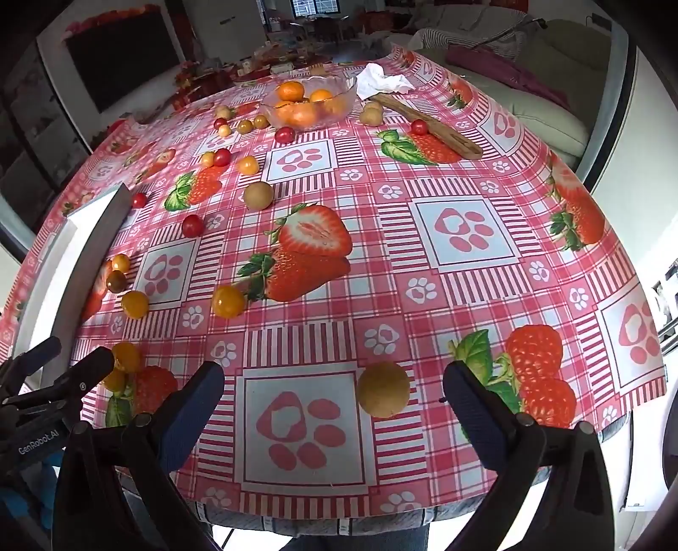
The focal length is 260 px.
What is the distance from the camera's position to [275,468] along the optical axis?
11.0 cm

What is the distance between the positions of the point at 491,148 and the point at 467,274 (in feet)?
0.571

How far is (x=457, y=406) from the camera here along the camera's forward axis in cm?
8.6

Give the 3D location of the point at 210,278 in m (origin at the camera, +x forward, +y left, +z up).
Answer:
(0.181, 0.091, 0.008)

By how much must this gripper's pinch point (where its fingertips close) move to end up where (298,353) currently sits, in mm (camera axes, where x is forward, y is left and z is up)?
(14, 20, 1)

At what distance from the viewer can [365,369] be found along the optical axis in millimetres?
134

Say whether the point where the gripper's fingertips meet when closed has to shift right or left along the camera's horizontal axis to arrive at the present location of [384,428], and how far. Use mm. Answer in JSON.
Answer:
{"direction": "right", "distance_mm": 25}

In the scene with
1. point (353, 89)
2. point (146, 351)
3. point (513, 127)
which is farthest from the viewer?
point (353, 89)

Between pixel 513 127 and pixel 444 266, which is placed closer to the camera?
pixel 444 266

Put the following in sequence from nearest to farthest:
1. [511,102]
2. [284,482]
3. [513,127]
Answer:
[284,482] → [513,127] → [511,102]

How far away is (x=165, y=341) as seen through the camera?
15.9cm

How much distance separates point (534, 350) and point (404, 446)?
0.311 ft

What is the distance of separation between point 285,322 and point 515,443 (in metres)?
0.133

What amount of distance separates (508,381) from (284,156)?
0.917 feet

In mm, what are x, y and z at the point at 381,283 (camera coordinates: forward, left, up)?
(159, -30, 4)

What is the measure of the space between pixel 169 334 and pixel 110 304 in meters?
0.104

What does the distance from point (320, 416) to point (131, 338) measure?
0.539ft

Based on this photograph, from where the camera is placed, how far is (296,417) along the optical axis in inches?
4.92

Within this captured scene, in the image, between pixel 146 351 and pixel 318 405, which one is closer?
pixel 318 405

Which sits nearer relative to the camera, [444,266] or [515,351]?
[515,351]

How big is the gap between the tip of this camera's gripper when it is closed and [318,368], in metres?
0.013

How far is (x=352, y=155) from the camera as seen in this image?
23.2 cm

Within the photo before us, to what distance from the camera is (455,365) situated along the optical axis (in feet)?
0.304

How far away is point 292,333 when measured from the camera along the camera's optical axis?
14.9 cm

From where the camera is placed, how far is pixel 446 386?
0.097 meters

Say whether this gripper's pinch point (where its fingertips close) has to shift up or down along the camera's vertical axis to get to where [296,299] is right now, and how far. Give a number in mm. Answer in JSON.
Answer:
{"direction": "up", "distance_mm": 30}

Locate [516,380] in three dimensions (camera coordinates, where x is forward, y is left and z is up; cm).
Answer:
(11.2, -10.3, -5.1)
